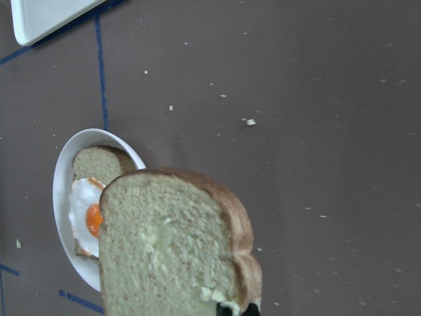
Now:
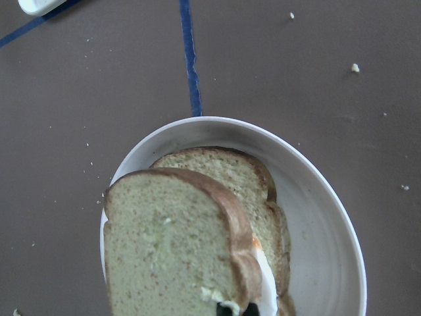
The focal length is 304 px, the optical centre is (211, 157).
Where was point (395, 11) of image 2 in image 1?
[187, 77]
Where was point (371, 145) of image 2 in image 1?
[176, 152]
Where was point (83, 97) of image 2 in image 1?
[51, 104]
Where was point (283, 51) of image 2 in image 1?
[143, 92]
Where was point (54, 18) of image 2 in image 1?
[37, 47]
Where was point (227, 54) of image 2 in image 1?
[119, 89]
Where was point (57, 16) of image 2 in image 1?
[38, 47]
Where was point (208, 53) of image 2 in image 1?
[110, 86]
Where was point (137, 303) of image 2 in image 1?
moved
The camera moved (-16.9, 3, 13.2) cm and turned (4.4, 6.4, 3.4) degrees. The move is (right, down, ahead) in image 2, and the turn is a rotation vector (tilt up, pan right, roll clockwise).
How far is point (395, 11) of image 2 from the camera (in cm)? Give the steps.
In image 1: (187, 77)
Lens distortion: small
Without the rotation = (187, 77) rotated by (-4.4, -6.4, -3.4) degrees = (149, 103)
Shift in x = 149 - 395 = -246 px
Pixels from centre = 149 - 211 = -62 px
Depth = (focal length * move right - pixels from centre * move ahead) / shift = (304 * (-16.9) - (-62) * 13.2) / (-246) = (-5137.6 - (-818.4)) / (-246) = -4319.2 / (-246) = 17.6 cm
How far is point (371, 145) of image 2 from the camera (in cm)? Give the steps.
In image 1: (176, 152)
Lens distortion: small
Without the rotation = (176, 152) rotated by (-4.4, -6.4, -3.4) degrees = (141, 179)
Shift in x = 141 - 371 = -230 px
Pixels from centre = 141 - 211 = -70 px
Depth = (focal length * move right - pixels from centre * move ahead) / shift = (304 * (-16.9) - (-70) * 13.2) / (-230) = (-5137.6 - (-924)) / (-230) = -4213.6 / (-230) = 18.3 cm
